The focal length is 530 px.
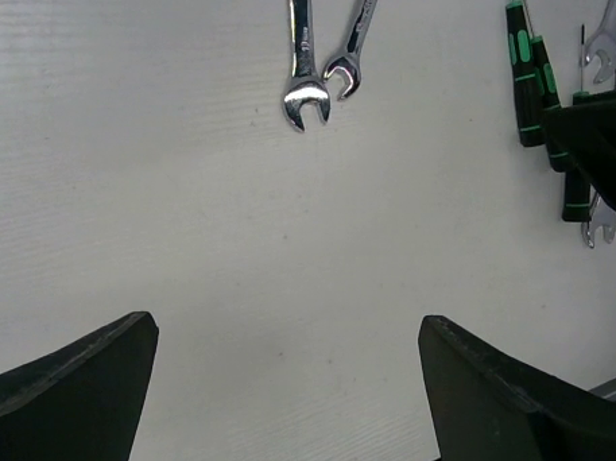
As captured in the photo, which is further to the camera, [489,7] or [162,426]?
[489,7]

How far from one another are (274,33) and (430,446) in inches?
11.87

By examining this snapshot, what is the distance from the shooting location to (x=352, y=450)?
0.350 metres

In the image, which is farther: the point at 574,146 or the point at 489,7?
the point at 489,7

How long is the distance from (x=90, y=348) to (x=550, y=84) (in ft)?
1.183

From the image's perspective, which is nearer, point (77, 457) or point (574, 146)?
point (77, 457)

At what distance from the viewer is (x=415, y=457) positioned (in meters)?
0.374

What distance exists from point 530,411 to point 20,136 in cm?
25.2

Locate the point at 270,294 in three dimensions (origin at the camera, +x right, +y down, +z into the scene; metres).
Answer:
(-0.022, 0.038, 0.313)

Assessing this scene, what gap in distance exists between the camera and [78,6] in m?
0.255

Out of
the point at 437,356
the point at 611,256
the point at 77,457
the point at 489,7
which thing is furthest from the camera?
the point at 611,256

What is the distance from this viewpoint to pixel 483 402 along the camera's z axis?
9.8cm

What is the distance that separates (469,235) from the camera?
1.219 feet

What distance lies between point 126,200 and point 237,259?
0.227ft

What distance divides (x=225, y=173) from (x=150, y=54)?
0.231ft

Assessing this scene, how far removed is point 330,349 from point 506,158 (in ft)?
0.606

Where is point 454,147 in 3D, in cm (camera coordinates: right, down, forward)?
(9.9, -5.5, 35.7)

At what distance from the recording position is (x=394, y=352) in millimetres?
356

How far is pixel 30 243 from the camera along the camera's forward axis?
0.256m

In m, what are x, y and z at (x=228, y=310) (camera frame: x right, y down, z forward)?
(-0.046, 0.047, 0.303)

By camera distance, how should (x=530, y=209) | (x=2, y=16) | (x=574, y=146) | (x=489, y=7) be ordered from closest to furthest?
(x=2, y=16), (x=574, y=146), (x=489, y=7), (x=530, y=209)

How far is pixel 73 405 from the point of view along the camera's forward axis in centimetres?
9.7

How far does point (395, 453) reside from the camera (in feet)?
1.201
